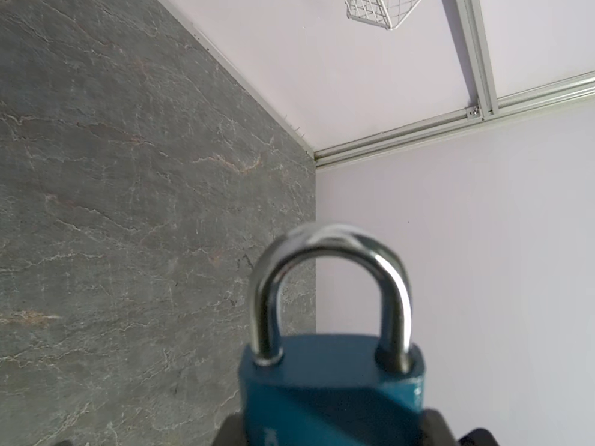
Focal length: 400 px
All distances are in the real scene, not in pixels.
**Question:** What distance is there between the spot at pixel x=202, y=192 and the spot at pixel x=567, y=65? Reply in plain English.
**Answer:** Straight-line distance, the spot at pixel x=202, y=192 to the spot at pixel x=567, y=65: 66.9 cm.

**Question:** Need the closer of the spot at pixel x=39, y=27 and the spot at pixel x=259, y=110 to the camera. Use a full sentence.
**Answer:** Comparing the spot at pixel x=39, y=27 and the spot at pixel x=259, y=110, the smaller distance from the camera belongs to the spot at pixel x=39, y=27.

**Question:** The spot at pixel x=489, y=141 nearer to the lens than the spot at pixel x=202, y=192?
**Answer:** no

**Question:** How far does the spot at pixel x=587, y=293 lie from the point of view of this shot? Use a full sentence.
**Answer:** The spot at pixel x=587, y=293 lies at roughly 65.1 cm from the camera.

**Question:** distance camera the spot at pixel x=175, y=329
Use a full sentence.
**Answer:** From the look of it, the spot at pixel x=175, y=329 is 49.8 cm from the camera.

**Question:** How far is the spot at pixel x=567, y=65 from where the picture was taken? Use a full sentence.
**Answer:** Seen from the camera, the spot at pixel x=567, y=65 lies at a depth of 68.9 cm.

